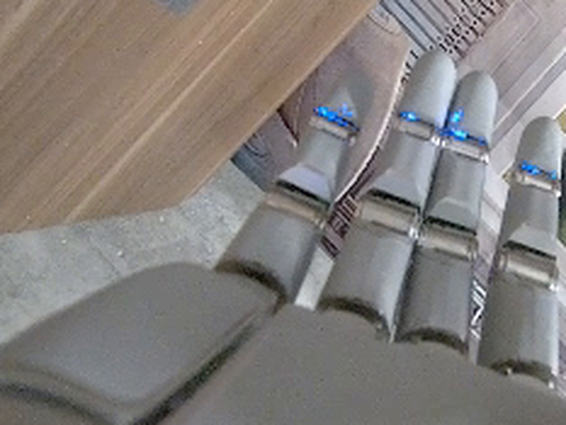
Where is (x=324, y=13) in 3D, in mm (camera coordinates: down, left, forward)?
(-175, -43, 531)

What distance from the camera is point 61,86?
1.275 ft

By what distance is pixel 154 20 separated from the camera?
39.2 cm

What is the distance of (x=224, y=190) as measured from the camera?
780 mm

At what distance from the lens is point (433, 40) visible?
595mm

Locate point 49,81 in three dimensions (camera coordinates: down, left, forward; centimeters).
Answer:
(-7.1, 12.7, 37.9)

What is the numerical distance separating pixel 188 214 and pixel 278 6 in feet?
0.95

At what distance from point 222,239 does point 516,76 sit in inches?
15.38

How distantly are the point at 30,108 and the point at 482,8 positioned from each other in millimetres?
429

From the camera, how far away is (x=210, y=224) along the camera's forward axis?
0.71m

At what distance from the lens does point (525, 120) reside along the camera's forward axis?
0.56 m

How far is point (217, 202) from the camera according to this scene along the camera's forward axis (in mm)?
755

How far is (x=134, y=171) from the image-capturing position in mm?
546

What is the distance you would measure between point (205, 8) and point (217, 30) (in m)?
0.03

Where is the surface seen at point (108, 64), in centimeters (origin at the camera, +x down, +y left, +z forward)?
(-8.7, 10.2, 39.9)

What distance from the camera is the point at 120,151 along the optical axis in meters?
0.50
